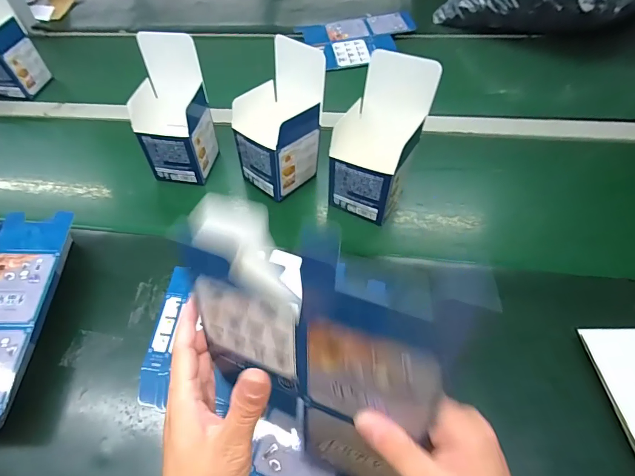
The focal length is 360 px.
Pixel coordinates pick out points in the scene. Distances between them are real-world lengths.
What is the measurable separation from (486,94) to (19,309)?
0.962m

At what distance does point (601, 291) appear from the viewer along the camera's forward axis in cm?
43.5

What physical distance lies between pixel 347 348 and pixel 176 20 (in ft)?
2.849

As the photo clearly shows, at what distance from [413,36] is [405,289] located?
22.09 inches

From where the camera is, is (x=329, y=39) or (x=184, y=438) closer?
(x=184, y=438)

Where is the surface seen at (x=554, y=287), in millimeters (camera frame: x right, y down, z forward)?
(261, 55, 438)

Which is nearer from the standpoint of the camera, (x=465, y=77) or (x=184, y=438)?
(x=184, y=438)

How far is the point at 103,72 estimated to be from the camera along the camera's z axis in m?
0.722

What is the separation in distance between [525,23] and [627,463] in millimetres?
696

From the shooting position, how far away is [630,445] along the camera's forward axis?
36.0 cm

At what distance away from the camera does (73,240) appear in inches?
18.19

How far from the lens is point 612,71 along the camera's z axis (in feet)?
2.632

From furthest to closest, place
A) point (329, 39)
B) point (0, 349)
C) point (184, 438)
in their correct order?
point (329, 39) > point (0, 349) > point (184, 438)

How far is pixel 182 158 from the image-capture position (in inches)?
19.37

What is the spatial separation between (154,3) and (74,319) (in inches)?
31.55

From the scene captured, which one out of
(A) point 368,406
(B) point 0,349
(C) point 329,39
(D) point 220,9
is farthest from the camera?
(D) point 220,9

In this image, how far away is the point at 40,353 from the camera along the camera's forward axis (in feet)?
1.247

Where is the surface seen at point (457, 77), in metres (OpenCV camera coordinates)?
(0.306, -0.358, 0.848)

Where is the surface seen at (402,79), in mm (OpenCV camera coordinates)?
(93, -178, 419)

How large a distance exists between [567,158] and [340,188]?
451 millimetres

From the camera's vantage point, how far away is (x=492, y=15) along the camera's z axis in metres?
0.709

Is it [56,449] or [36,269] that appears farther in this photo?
[36,269]

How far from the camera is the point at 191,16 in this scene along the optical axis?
80.2 cm
